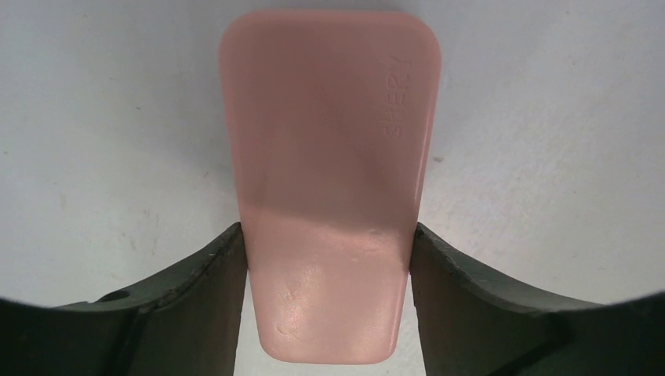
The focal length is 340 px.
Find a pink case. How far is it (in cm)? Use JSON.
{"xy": [328, 72], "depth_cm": 10.9}
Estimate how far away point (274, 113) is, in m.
0.12
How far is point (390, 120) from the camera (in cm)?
11.6
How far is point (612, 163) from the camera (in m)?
0.15
